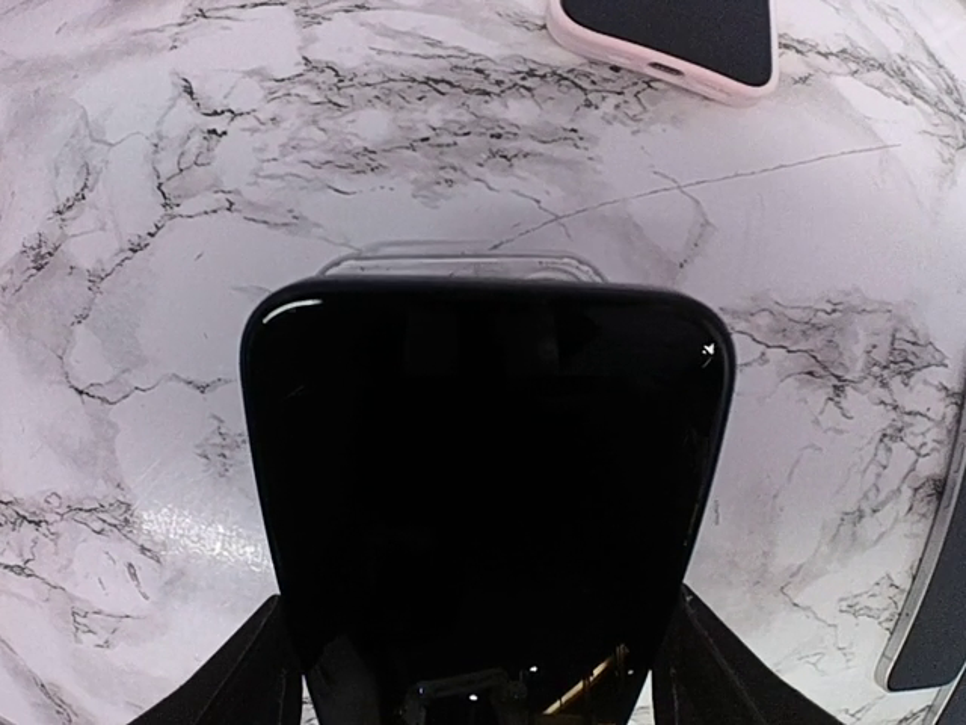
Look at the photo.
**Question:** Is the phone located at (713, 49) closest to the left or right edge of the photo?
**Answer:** Right

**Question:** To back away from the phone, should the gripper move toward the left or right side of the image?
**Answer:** Left

